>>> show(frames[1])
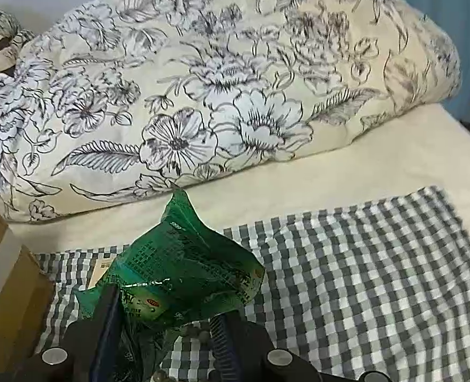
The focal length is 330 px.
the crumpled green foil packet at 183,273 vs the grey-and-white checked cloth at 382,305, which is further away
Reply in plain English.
Farther: the grey-and-white checked cloth

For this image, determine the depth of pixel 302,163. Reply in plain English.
About 18 inches from the camera.

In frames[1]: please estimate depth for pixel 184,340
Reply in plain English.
It's 12 inches away.

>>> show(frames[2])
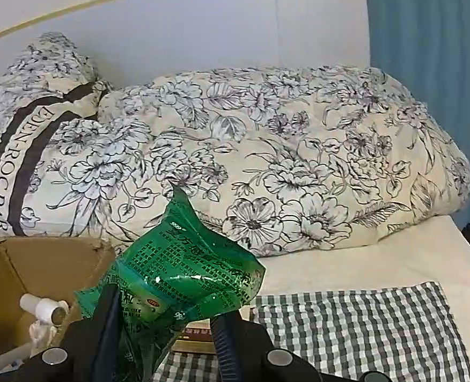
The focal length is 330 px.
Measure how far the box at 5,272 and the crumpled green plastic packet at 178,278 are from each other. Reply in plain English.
My estimate is 19 inches.

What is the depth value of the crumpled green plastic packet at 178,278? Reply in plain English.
I'd say 4 inches.

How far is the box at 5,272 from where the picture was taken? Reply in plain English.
Around 17 inches.

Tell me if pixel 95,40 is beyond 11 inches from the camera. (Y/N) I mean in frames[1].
Y

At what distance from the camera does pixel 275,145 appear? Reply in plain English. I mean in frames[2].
Pixel 275,145 sits about 26 inches away.

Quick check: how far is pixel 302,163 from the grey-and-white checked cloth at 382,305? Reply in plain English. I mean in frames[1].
Around 10 inches, point to point.

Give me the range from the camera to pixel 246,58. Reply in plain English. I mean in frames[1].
The camera is 18 inches from pixel 246,58.

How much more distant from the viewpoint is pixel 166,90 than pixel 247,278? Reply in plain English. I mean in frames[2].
The gap is 26 inches.

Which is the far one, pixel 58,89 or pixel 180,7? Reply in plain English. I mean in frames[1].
Pixel 180,7 is the more distant one.

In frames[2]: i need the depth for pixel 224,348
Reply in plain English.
Estimated at 4 inches.

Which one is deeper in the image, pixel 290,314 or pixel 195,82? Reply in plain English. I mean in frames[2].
Pixel 195,82 sits farther back.

